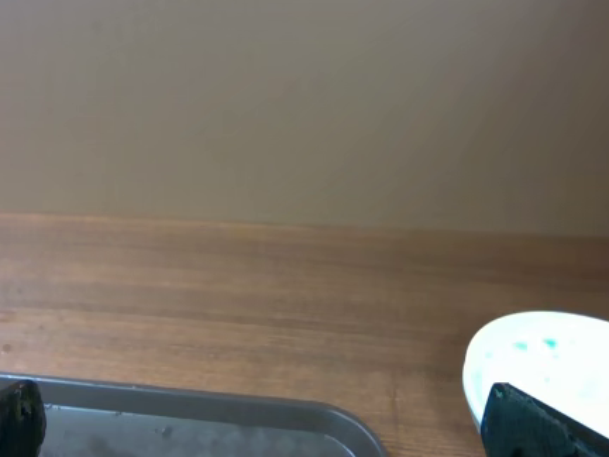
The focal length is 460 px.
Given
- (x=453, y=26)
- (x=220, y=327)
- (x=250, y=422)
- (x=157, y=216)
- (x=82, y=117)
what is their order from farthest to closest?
(x=157, y=216), (x=82, y=117), (x=453, y=26), (x=220, y=327), (x=250, y=422)

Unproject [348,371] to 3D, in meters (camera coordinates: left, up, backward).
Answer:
(-0.035, -0.116, -0.373)

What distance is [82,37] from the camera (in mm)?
533

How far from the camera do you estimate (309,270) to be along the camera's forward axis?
522 millimetres

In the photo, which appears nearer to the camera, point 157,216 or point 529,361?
point 529,361

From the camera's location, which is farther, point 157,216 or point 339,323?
point 157,216

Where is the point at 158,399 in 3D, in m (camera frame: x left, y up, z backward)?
(0.105, -0.123, -0.317)

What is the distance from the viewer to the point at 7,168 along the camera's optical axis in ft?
1.985

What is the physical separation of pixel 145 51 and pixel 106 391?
15.88 inches

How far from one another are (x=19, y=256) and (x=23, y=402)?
0.525 meters

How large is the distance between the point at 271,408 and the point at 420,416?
10.8 cm

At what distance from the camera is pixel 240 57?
21.39 inches

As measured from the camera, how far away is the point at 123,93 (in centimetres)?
56.2

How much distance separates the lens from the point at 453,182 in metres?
0.610

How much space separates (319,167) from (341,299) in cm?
20.3

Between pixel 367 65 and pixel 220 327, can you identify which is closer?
pixel 220 327

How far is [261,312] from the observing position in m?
0.444

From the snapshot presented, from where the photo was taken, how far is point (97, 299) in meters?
0.445

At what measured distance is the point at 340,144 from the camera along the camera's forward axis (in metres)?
0.589

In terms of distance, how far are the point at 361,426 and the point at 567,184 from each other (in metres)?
0.465

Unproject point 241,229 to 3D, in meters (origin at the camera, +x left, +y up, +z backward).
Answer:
(0.086, -0.001, -0.613)

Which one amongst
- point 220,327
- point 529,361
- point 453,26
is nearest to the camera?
point 529,361

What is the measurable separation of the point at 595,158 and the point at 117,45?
0.603 metres
